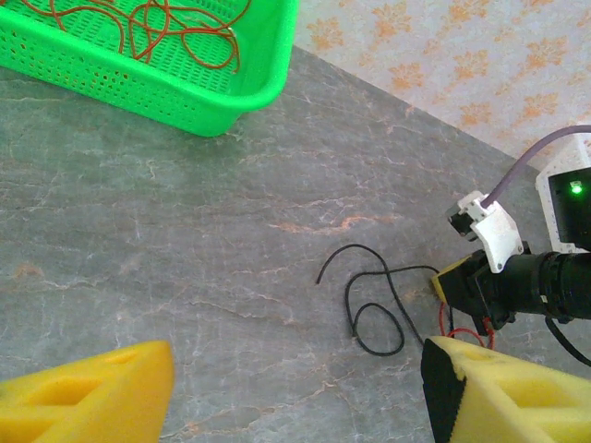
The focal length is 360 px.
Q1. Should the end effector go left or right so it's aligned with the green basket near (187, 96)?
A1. left

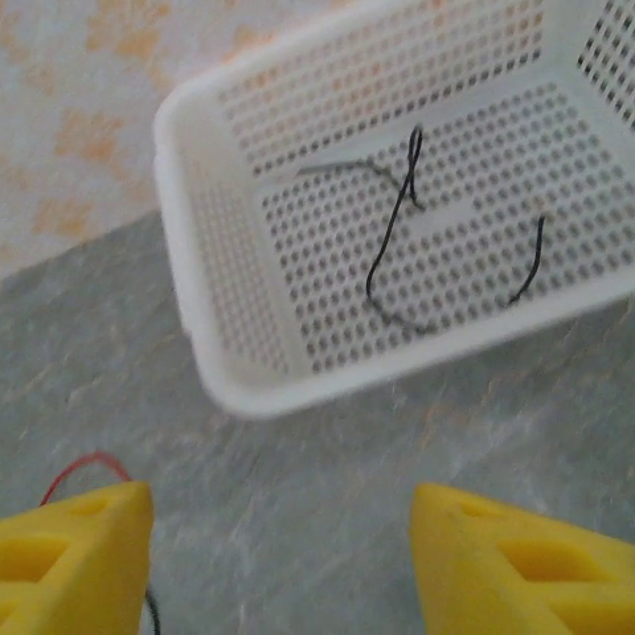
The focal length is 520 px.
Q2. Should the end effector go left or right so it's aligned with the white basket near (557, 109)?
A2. right

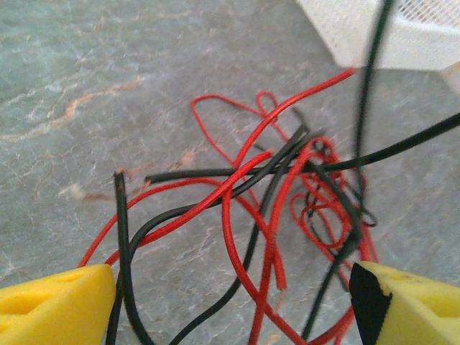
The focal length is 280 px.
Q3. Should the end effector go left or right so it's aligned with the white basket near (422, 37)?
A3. right

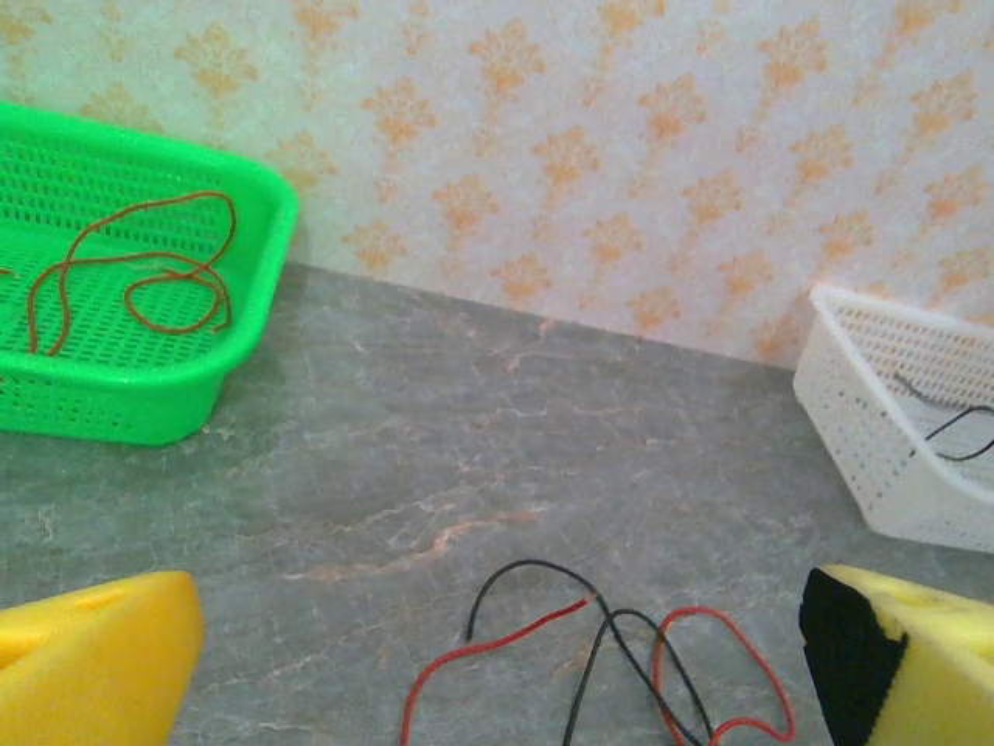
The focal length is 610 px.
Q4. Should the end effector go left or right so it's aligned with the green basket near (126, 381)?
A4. left

